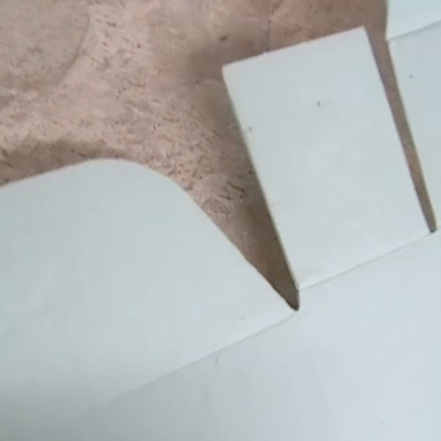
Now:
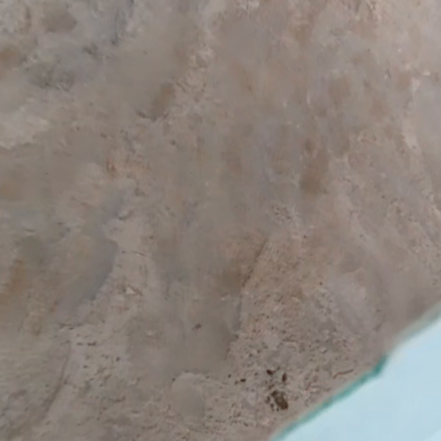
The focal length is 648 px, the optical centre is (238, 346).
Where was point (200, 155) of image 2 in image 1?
out of view
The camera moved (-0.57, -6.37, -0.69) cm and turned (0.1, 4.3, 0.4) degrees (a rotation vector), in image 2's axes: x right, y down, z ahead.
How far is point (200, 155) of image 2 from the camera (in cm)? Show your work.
Match in image 1: out of view, so can't triangulate
Depth by eye ≈ 16.9 cm
